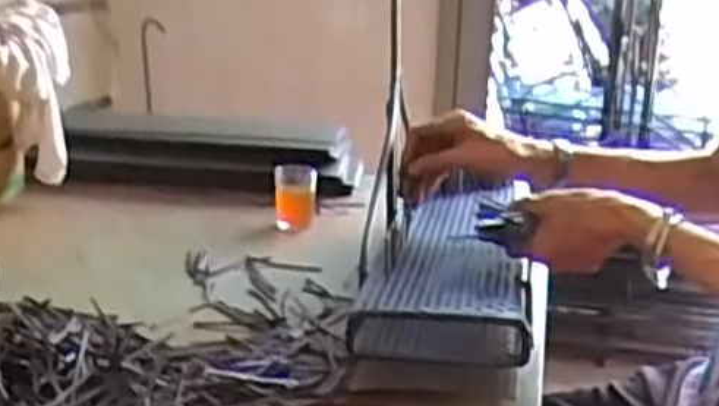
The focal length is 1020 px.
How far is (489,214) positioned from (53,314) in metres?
0.421

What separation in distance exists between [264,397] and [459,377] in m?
0.167

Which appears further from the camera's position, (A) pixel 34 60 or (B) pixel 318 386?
(A) pixel 34 60

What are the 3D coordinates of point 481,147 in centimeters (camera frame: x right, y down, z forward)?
(13.1, -6.0, 112.1)

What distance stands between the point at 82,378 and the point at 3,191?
766 mm

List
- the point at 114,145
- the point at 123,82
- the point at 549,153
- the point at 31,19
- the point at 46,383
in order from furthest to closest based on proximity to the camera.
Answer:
1. the point at 123,82
2. the point at 114,145
3. the point at 31,19
4. the point at 549,153
5. the point at 46,383

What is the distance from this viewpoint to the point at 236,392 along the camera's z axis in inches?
34.44

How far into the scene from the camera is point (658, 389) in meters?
1.133

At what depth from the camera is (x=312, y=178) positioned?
1469 millimetres

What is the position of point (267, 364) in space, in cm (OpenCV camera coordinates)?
(-8.5, 14.8, 93.6)

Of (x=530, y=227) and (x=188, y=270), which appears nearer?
(x=530, y=227)

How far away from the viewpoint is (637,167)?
1228 mm

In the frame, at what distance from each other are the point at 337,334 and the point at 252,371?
13.3cm

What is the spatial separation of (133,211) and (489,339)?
0.763 m

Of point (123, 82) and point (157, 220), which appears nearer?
point (157, 220)

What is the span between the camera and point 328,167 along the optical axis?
1633 mm

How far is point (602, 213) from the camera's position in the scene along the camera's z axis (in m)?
0.930

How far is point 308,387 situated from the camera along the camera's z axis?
0.912 m

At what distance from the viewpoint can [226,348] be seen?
0.977m

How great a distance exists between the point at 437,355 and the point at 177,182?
0.836 m

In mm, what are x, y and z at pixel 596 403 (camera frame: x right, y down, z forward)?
(260, 220, 1137)

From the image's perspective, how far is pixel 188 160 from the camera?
159.5 centimetres

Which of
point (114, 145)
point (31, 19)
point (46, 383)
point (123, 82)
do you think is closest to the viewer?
point (46, 383)
